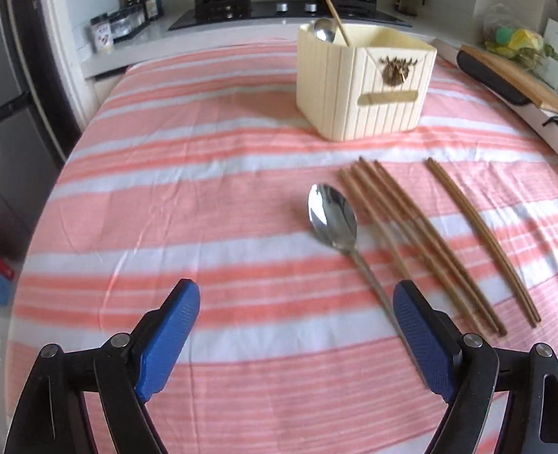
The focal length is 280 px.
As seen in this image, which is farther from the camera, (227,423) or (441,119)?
(441,119)

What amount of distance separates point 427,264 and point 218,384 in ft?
0.65

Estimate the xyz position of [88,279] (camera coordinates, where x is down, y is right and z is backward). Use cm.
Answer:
(5.2, -18.2, -21.7)

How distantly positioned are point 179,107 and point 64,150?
1.847 ft

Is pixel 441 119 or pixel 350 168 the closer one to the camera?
pixel 350 168

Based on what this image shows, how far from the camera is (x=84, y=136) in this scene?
0.37 meters

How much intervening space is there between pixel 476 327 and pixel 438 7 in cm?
122.2

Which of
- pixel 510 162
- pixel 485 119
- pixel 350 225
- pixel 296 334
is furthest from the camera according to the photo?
pixel 485 119

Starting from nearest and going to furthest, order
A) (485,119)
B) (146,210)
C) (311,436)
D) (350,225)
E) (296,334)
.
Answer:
1. (311,436)
2. (296,334)
3. (350,225)
4. (146,210)
5. (485,119)

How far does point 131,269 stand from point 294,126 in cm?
26.3

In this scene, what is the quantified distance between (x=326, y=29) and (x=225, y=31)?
0.38 meters

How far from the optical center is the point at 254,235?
248mm

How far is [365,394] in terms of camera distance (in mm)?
163

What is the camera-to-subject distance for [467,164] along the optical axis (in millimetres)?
307

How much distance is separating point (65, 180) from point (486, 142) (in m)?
0.64

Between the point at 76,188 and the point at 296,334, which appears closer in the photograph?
the point at 296,334

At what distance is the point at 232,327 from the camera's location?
0.20 metres

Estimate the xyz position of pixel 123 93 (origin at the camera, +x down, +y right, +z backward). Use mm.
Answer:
(-260, -319, -450)

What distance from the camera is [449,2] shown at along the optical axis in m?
0.66

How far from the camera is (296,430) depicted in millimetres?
149

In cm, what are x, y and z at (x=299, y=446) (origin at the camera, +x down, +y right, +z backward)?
(14.6, 1.1, -14.2)

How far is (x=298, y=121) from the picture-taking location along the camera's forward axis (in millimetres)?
358

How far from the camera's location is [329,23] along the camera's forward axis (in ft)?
0.98
